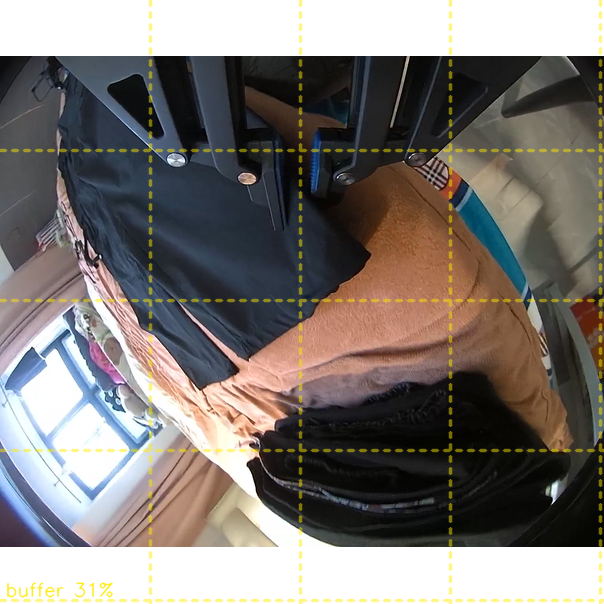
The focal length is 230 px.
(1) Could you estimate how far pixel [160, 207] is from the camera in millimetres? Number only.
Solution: 189
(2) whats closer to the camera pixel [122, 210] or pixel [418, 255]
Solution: pixel [418, 255]
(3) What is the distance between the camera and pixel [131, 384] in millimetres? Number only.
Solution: 1219
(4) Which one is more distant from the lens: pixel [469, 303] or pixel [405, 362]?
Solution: pixel [405, 362]
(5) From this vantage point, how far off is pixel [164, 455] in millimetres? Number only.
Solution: 1040
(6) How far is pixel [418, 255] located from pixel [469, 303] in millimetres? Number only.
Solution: 42
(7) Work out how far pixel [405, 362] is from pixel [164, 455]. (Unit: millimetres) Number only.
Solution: 1718
